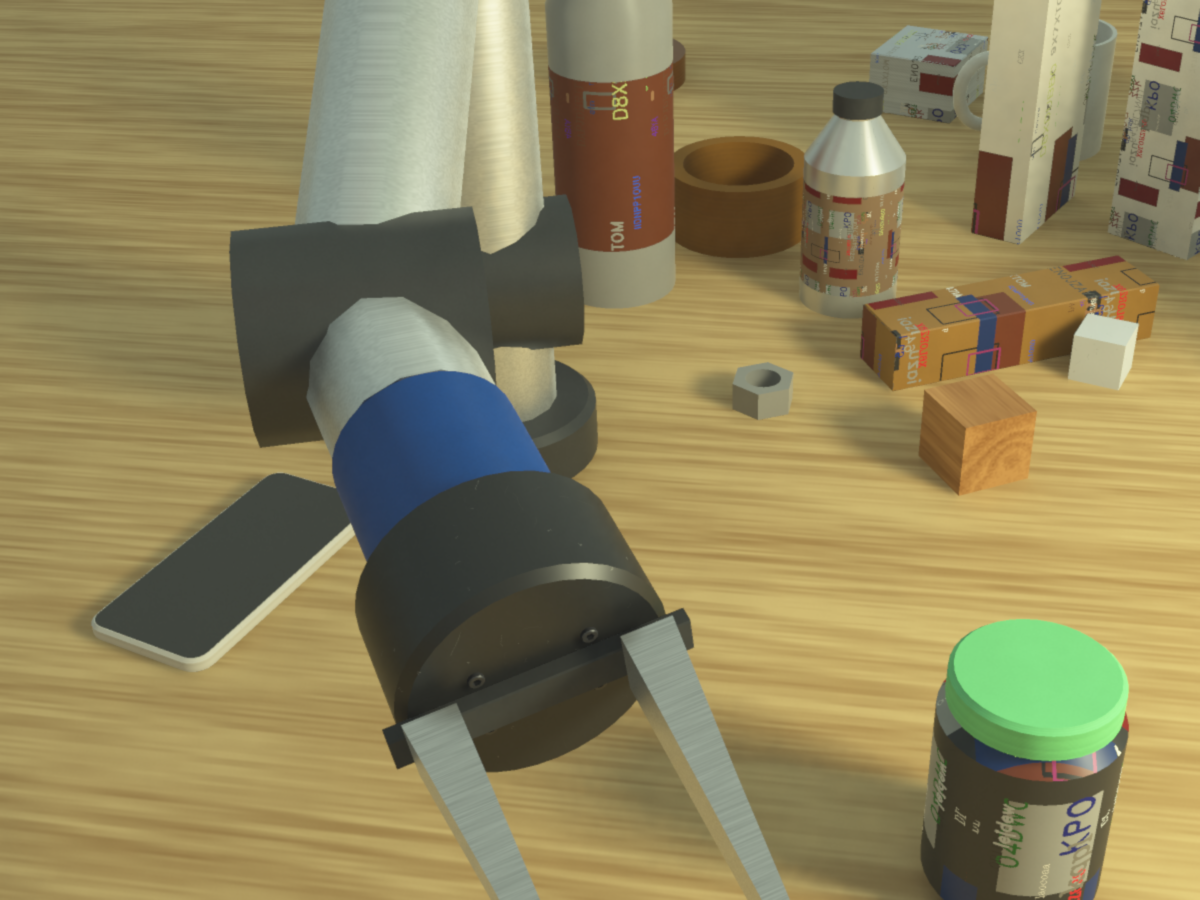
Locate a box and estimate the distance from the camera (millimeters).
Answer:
(925, 71), 1233 millimeters

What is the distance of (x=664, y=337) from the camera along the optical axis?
97.1 centimetres

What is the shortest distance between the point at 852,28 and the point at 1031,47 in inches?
18.88

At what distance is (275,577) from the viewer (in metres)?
0.77

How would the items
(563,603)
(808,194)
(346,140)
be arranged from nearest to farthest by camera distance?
(563,603) → (346,140) → (808,194)

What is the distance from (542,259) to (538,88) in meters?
0.61

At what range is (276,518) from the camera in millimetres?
808

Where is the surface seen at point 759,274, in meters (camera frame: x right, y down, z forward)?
(0.105, -0.116, 1.037)

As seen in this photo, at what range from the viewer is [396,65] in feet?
1.90

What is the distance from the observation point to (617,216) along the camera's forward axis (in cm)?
97.0

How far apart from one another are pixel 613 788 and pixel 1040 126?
22.99 inches

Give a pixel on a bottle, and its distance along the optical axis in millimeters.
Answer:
(851,206), 941 millimeters

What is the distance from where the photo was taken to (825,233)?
0.96 metres

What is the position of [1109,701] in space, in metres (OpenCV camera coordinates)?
(0.174, 0.086, 0.536)

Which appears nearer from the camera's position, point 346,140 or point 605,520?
point 605,520

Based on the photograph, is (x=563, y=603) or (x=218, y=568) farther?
(x=218, y=568)

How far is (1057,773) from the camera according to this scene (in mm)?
534

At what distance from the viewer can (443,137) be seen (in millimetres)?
580

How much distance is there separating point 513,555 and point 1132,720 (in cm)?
36.4
